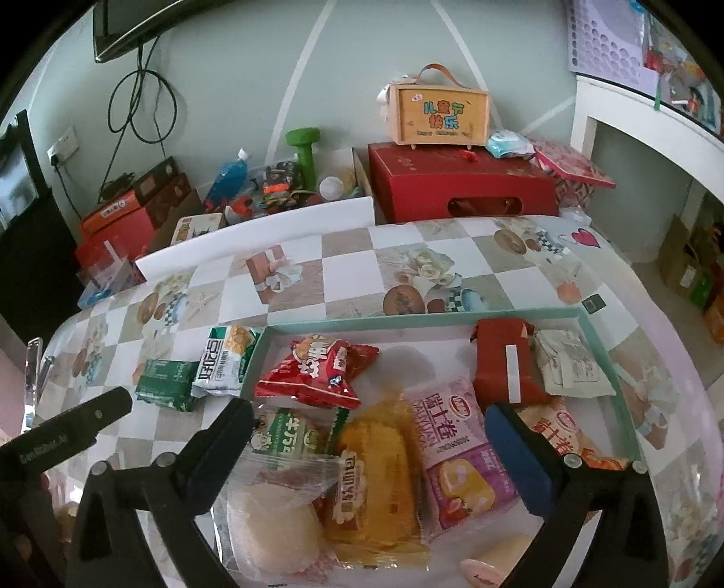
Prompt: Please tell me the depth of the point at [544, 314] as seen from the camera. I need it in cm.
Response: Roughly 21.0 centimetres.

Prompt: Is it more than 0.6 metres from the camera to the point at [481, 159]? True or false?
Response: False.

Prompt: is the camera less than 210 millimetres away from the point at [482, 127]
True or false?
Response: False.

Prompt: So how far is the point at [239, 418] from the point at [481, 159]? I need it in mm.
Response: Roughly 561 millimetres.

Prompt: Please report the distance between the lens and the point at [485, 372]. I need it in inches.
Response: Roughly 7.0 inches.

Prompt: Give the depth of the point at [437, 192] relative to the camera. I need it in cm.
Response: Roughly 40.1 centimetres.

